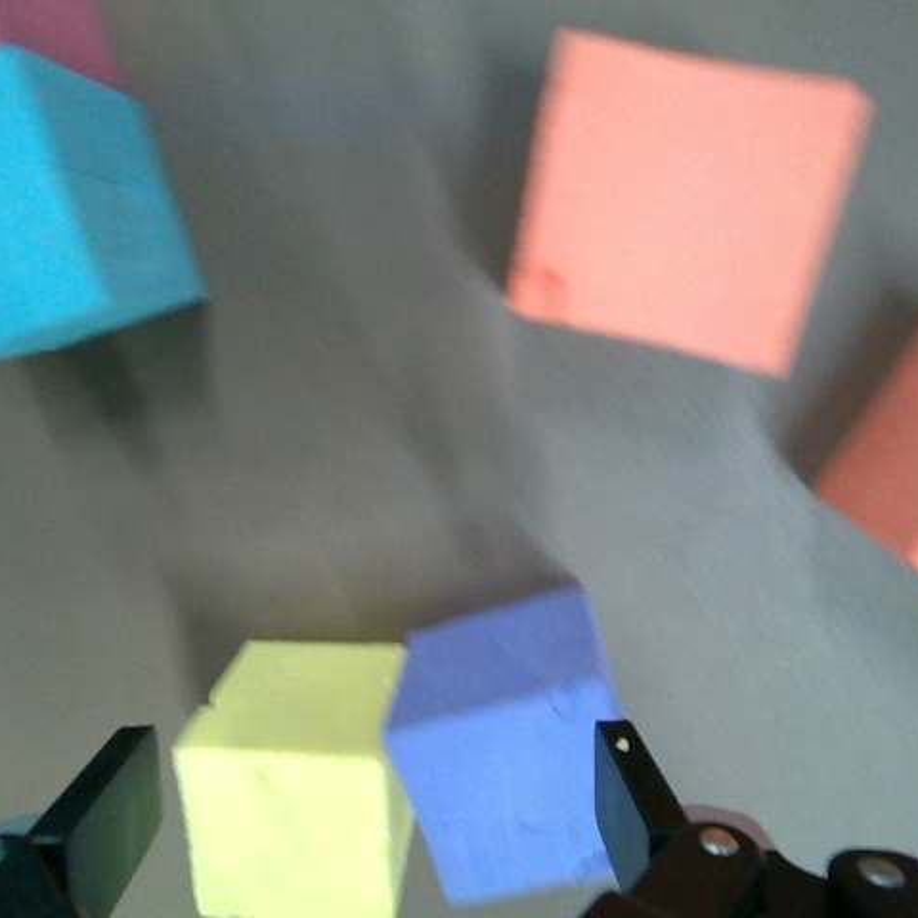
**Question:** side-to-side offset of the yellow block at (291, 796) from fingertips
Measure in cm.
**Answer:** Roughly 2.6 centimeters to the left.

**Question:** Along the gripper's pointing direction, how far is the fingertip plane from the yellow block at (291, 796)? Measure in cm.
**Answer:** 3.4 centimeters or so.

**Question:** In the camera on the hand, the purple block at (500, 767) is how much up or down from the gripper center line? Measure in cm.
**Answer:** It's 2.5 centimeters down.

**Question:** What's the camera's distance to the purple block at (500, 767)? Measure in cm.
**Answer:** I'd say 19.6 centimeters.

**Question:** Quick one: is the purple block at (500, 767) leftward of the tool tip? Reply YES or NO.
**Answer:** NO

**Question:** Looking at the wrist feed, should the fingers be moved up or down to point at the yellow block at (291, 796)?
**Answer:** Move down in the image.

